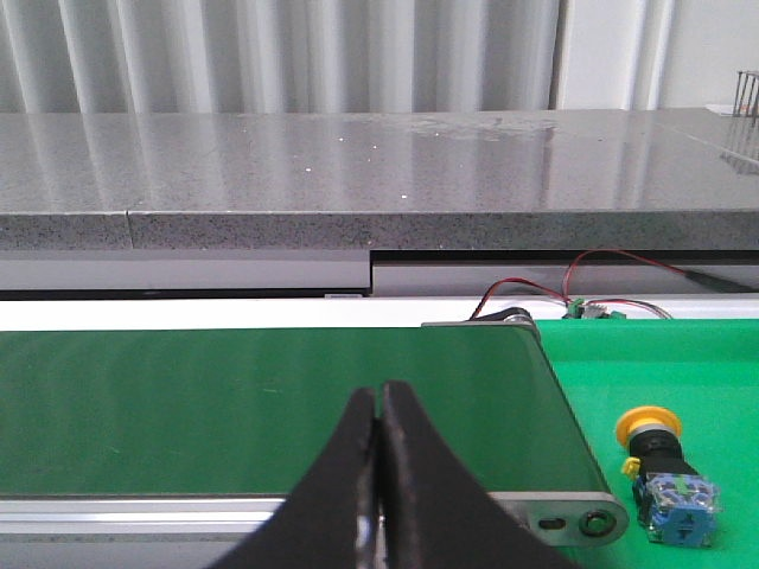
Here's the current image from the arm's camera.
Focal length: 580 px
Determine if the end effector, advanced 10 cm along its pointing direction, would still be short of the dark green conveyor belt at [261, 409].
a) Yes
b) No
a
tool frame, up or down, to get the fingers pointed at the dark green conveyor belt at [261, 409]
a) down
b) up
a
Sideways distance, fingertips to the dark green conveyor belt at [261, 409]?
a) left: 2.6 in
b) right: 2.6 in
a
